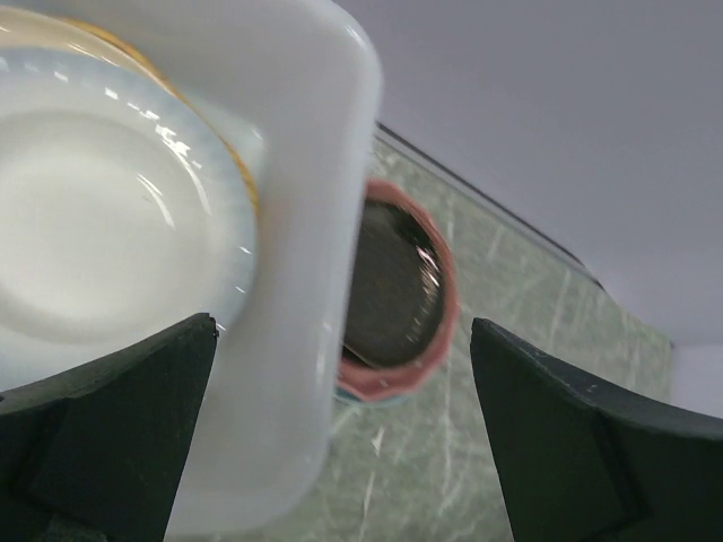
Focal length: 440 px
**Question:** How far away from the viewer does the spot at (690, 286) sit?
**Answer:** It's about 612 mm away.

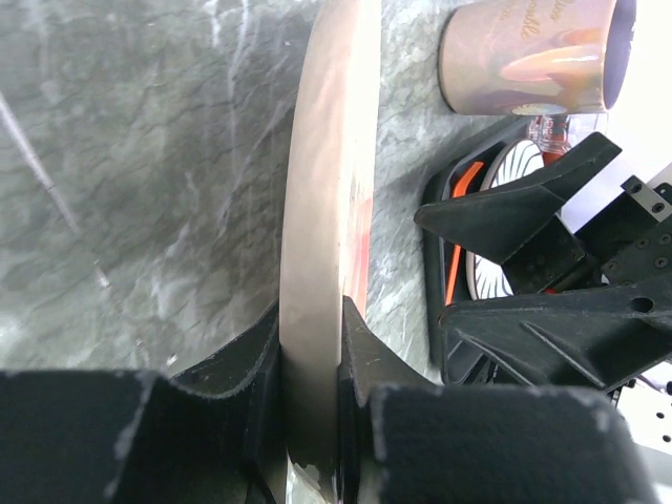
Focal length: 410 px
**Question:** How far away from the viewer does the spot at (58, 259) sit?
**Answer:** It's about 160 mm away.

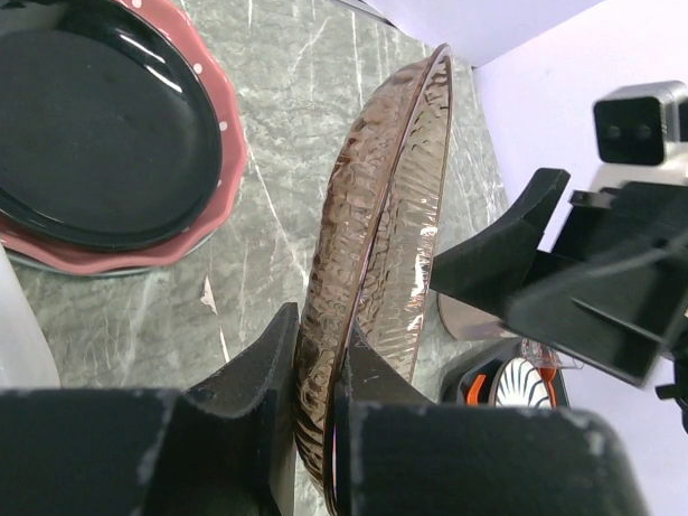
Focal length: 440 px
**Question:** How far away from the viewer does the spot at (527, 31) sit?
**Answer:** It's about 706 mm away.

